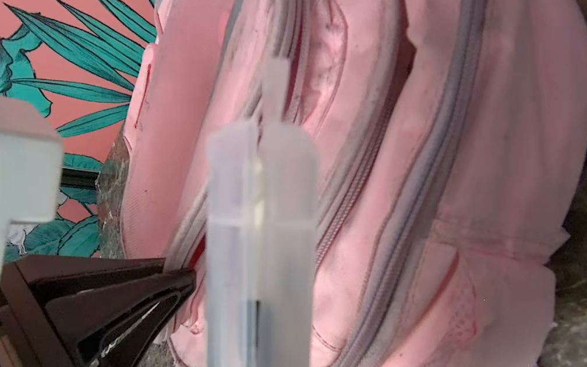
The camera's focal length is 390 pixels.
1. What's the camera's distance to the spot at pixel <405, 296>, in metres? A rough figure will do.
That's 0.15 metres.
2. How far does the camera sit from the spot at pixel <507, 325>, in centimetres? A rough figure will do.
13 centimetres, roughly.
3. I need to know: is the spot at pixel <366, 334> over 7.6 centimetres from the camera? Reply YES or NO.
YES
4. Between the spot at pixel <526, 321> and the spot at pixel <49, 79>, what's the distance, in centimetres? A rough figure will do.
They're about 70 centimetres apart.
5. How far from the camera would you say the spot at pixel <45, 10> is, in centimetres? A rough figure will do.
Roughly 52 centimetres.
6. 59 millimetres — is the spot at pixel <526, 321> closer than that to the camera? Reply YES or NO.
NO
